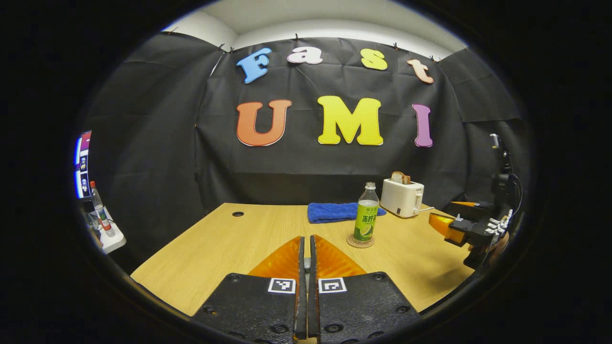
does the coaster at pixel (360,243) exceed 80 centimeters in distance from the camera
No.
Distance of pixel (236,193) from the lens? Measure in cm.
77.4 centimeters.
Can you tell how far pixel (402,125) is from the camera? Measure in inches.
26.4 inches.
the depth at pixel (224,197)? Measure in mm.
775 millimeters.
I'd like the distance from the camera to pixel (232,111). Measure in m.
0.736 meters.
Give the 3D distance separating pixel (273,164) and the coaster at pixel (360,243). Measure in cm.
55.4 centimeters.
